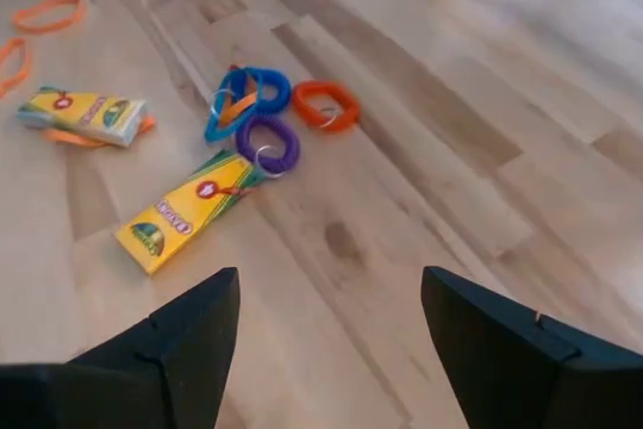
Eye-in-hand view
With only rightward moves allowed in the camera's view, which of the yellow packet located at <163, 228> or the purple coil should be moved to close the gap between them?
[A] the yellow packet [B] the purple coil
[A]
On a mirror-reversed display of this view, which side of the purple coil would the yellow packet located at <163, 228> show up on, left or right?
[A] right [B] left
[A]
